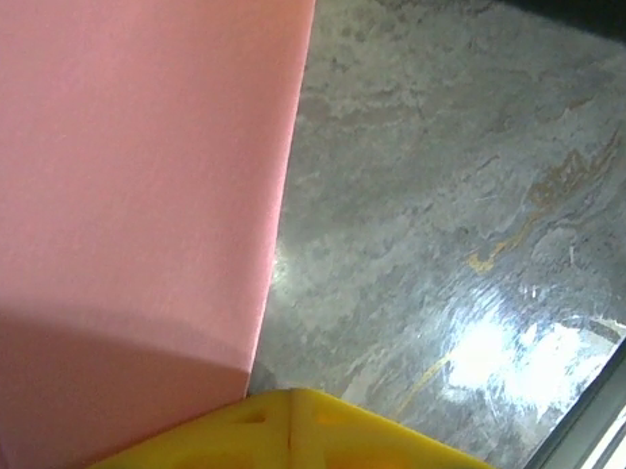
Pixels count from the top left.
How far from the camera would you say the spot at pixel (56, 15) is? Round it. 6 cm
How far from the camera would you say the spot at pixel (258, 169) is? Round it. 8 cm
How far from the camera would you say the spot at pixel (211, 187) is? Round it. 7 cm
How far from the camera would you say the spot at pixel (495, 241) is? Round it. 13 cm
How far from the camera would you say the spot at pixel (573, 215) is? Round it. 15 cm
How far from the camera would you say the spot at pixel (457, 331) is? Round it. 13 cm
